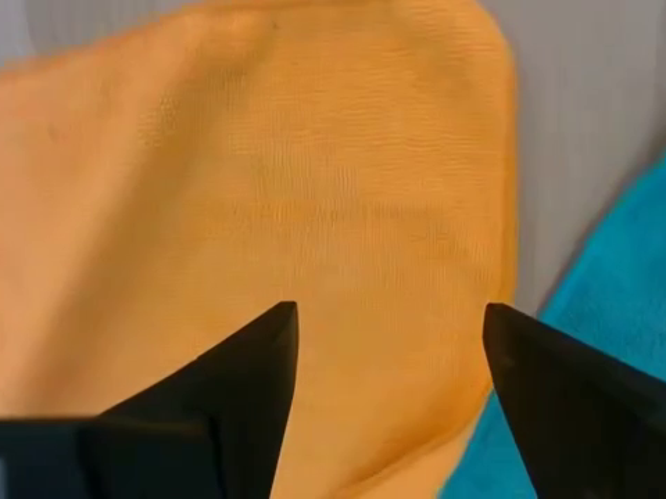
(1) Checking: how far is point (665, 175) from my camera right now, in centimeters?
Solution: approx. 16.9 cm
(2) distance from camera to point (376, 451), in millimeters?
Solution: approx. 202 mm
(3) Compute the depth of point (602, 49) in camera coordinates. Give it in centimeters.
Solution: approx. 16.4 cm
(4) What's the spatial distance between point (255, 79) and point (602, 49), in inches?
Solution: approx. 5.2 in
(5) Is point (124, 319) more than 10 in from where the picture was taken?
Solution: no
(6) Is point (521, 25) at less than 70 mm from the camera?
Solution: no
